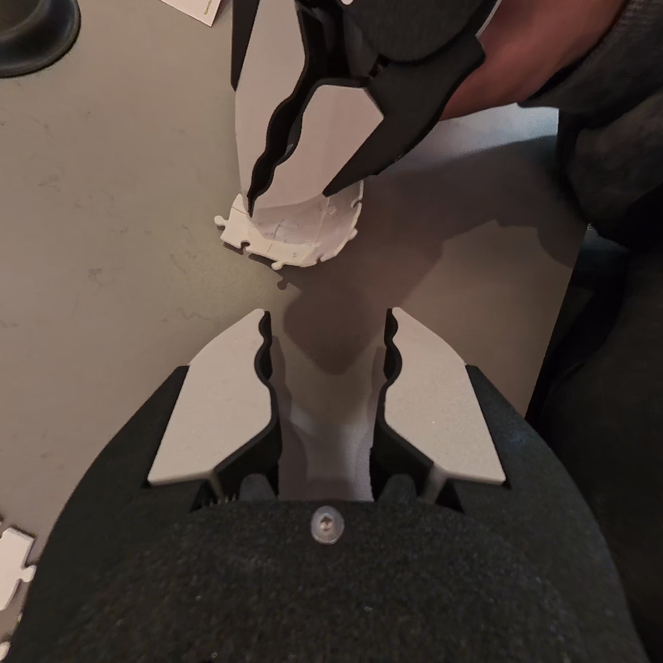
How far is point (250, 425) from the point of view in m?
0.071

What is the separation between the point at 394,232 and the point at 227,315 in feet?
0.404

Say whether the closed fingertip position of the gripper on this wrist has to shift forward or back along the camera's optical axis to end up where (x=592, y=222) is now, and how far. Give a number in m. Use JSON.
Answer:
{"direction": "forward", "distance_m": 0.074}

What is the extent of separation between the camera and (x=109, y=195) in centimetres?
15.8

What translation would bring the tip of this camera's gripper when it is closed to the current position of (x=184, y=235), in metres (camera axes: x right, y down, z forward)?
(-0.085, -0.047, 0.020)

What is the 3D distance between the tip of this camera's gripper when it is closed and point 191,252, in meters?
0.091

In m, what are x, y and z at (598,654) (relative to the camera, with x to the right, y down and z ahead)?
(0.037, 0.045, 0.038)

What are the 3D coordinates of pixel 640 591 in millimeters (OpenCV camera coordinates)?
(148, 124, 133)

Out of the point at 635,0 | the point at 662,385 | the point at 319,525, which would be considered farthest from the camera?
the point at 662,385

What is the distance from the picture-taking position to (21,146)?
0.501ft

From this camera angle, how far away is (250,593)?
41mm

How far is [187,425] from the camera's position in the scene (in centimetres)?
7.1

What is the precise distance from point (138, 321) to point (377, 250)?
0.489ft

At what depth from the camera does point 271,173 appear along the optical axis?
5.41 inches

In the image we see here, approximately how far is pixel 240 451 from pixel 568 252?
0.275 metres

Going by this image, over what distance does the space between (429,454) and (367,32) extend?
129 mm

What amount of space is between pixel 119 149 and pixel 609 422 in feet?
1.064

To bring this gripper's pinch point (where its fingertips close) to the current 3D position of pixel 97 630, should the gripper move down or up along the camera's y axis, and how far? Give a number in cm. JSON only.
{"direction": "down", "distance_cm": 5.1}

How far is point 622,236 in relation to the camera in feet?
0.691

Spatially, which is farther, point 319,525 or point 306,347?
point 306,347

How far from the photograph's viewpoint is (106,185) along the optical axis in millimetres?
159

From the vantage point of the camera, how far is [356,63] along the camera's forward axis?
0.117 metres

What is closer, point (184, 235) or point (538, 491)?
point (538, 491)

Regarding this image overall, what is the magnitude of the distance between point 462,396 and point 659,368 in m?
0.157

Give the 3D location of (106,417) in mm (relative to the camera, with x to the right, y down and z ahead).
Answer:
(-115, 44, 142)

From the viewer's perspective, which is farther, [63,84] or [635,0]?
[63,84]

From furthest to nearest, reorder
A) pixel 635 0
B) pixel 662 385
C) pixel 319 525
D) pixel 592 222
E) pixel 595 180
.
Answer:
pixel 592 222 > pixel 595 180 > pixel 662 385 > pixel 635 0 > pixel 319 525
